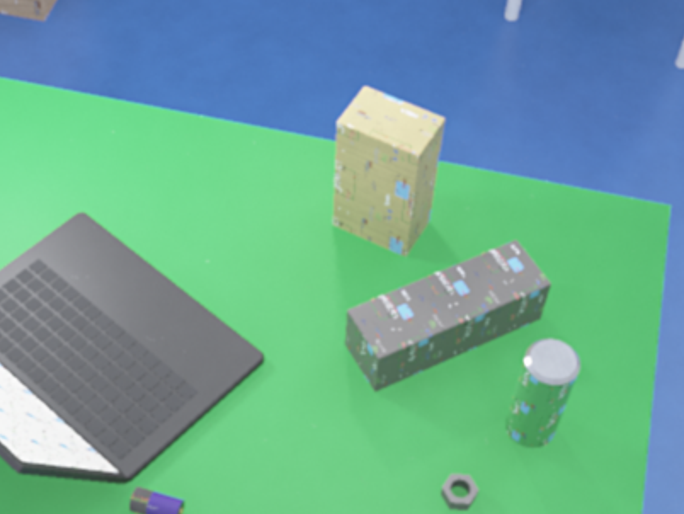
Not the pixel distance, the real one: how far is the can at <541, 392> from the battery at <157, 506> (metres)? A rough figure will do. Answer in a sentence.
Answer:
The actual distance between the can at <541, 392> and the battery at <157, 506> is close to 0.4 m.
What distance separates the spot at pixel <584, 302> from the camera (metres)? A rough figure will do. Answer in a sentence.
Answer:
The spot at pixel <584, 302> lies at roughly 1.3 m from the camera.
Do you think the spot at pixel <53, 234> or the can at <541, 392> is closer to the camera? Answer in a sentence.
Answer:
Between the spot at pixel <53, 234> and the can at <541, 392>, the lens is nearest to the can at <541, 392>.
